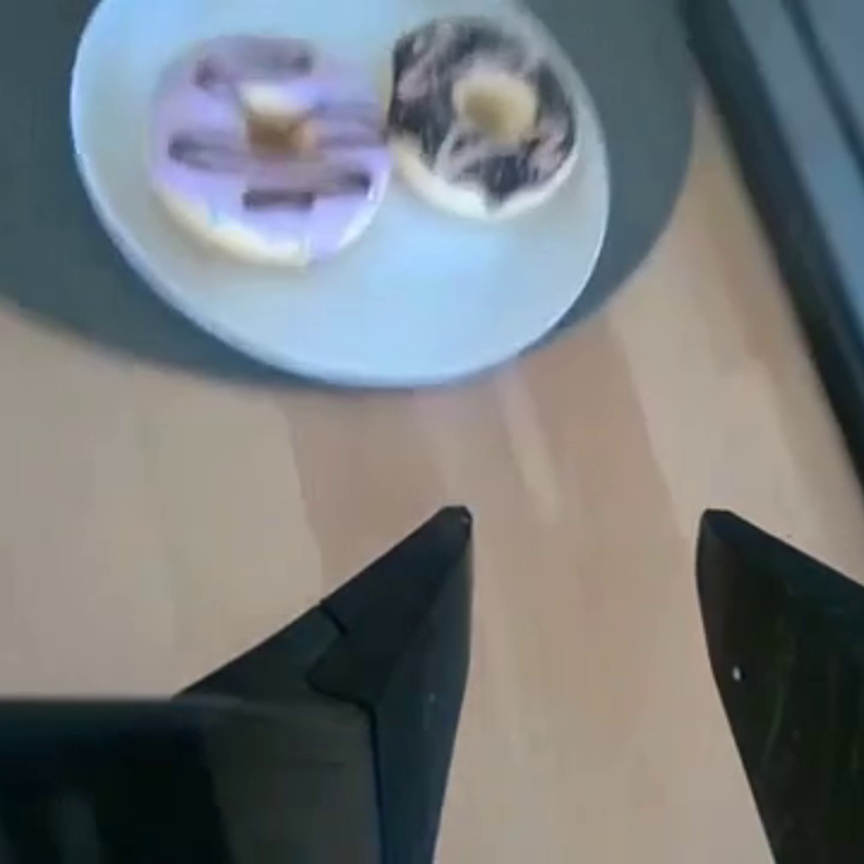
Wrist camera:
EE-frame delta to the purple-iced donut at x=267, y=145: Left by 9.8 centimeters, up by 5.4 centimeters, forward by 18.4 centimeters
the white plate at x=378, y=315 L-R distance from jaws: Left by 6.4 centimeters
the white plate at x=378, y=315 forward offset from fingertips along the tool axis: 18.5 centimeters
